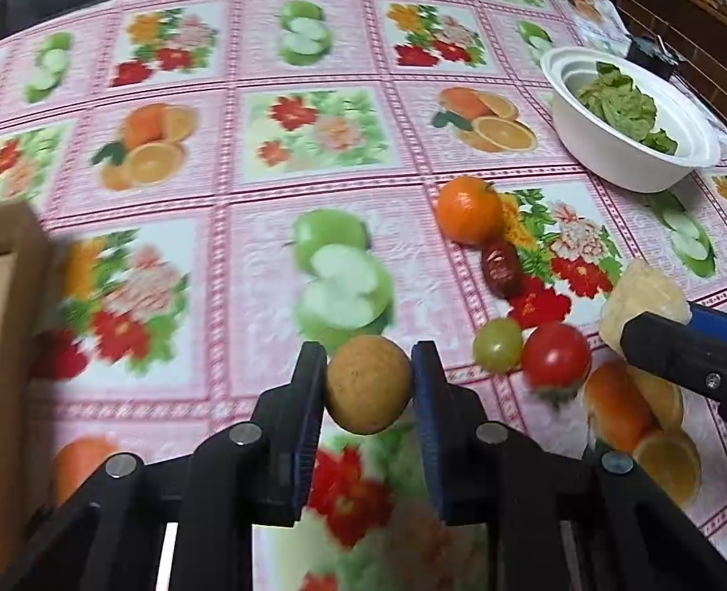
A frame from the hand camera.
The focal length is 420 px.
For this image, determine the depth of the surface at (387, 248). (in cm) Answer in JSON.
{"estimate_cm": 21.8}

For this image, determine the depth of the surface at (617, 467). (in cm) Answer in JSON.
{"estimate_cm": 6.6}

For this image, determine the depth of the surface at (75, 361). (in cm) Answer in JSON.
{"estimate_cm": 17.1}

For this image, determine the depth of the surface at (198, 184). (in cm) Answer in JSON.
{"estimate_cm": 23.5}

